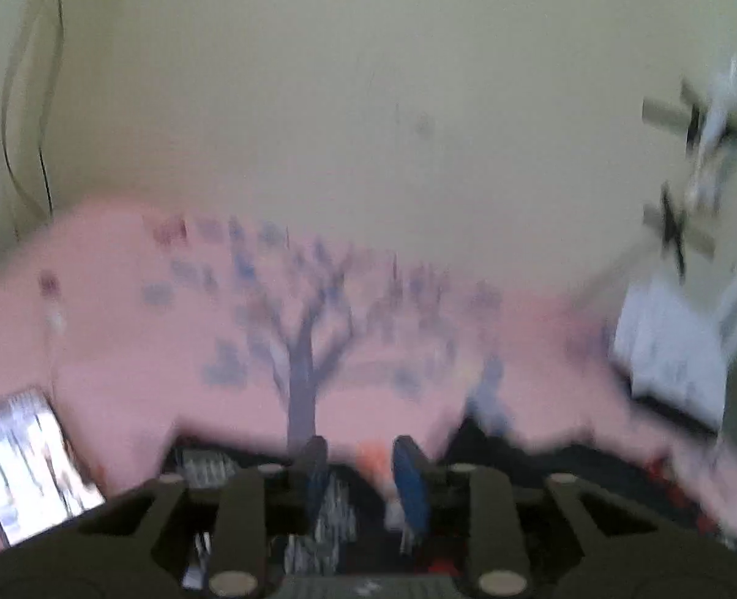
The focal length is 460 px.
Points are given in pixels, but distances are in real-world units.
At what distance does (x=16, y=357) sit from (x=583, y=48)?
74.1 cm

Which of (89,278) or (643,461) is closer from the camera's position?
(89,278)

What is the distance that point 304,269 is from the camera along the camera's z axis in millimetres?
567

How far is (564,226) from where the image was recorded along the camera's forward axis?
2.162ft

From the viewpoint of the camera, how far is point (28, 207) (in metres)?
0.51

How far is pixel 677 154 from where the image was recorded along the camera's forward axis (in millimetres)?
605

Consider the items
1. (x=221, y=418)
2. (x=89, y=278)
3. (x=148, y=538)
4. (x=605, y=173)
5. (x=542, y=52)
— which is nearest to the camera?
(x=148, y=538)

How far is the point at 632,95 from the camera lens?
22.02 inches

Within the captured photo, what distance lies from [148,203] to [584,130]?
0.63 m

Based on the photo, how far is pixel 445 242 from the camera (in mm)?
659

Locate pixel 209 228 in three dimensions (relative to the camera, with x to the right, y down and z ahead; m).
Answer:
(-0.209, -0.097, 0.573)

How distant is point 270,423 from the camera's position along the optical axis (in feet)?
1.08

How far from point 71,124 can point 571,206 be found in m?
0.73

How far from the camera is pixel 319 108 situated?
54.7cm

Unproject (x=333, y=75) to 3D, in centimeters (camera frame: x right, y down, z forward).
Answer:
(-4.3, -28.4, 52.6)

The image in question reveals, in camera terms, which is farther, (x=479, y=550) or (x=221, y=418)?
(x=221, y=418)

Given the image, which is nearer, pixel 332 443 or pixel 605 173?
pixel 332 443

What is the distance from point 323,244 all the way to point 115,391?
0.40 metres

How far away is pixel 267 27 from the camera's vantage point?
0.48m

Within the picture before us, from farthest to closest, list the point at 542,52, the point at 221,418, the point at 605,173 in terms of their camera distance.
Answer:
the point at 605,173
the point at 542,52
the point at 221,418

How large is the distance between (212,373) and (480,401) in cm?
26.3

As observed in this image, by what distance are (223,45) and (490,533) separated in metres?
0.59

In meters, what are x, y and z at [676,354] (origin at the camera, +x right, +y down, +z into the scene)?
(0.463, 0.071, 0.569)
